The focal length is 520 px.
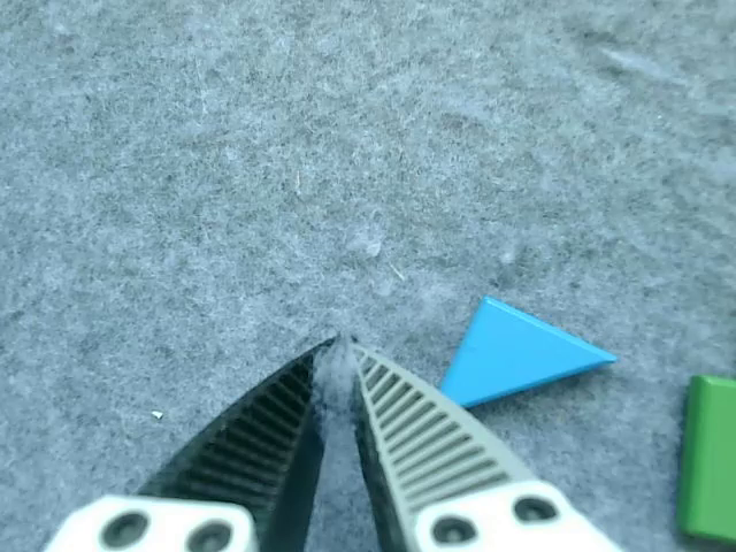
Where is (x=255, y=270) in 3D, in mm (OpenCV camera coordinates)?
(-33, -2, 153)

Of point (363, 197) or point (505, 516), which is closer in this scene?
point (505, 516)

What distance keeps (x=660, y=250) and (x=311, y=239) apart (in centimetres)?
9.2

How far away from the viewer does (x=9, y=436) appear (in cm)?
16.0

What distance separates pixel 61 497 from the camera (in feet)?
0.503

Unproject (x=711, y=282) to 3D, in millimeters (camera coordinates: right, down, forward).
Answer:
(85, 1, 128)

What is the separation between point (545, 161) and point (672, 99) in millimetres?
36

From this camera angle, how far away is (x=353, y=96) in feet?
0.510

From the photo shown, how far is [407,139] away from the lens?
0.150 m

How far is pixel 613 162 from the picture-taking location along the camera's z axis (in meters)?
0.137

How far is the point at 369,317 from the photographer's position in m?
0.144

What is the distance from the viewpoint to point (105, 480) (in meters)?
0.151

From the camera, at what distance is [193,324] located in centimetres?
15.4

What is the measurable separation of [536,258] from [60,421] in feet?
0.482

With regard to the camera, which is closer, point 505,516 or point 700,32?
point 505,516

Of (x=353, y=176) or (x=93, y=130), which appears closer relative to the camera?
(x=353, y=176)

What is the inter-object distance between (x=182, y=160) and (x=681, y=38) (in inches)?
5.78
